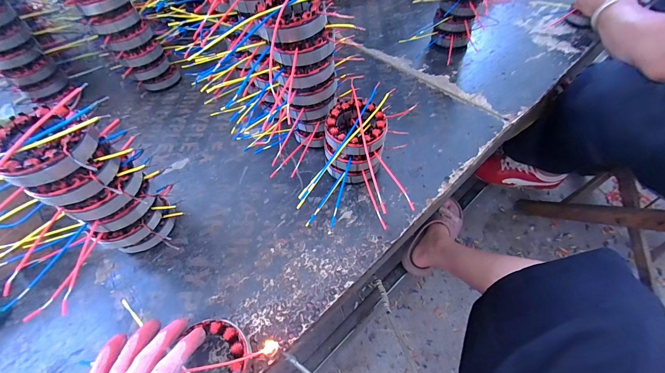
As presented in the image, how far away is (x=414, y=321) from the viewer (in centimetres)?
84.5

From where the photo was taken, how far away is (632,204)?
72.8cm

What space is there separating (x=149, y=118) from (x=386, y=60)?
515 mm

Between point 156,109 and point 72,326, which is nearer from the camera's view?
point 72,326

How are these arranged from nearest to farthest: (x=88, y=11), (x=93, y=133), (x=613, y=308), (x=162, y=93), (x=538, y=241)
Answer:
1. (x=93, y=133)
2. (x=613, y=308)
3. (x=88, y=11)
4. (x=162, y=93)
5. (x=538, y=241)

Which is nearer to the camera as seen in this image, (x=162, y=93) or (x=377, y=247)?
(x=377, y=247)

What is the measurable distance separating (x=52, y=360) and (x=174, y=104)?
469 mm

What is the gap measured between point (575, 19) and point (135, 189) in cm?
95.2

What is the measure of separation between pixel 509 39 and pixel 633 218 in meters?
0.530

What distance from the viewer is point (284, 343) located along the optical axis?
1.104ft

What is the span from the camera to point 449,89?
590mm

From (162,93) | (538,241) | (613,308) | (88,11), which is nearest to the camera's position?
(613,308)

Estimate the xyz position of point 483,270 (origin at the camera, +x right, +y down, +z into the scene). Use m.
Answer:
(0.289, 0.161, 0.563)

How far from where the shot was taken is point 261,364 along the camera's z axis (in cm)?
32.5

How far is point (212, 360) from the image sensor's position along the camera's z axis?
328mm

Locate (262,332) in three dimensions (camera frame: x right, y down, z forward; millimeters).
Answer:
(-82, 170, 344)

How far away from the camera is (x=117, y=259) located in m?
0.412

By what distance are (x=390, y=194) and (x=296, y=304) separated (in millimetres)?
208

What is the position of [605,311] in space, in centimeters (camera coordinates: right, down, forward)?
(32.5, 14.9, 35.2)

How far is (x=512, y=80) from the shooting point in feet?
1.935

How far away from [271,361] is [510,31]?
858 mm

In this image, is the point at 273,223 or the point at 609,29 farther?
the point at 609,29

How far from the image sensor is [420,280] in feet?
2.953
